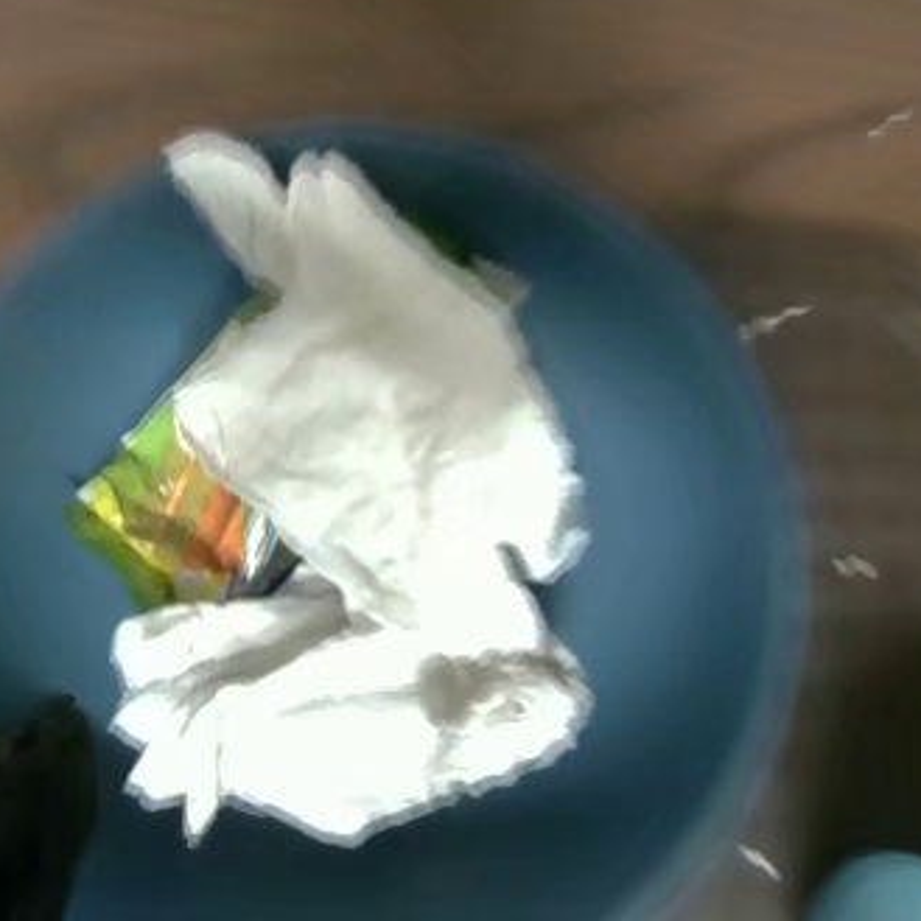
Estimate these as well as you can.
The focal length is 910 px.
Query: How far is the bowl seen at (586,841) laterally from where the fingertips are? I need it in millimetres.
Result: right by 17
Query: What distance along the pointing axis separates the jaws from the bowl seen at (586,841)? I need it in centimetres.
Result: 7.9
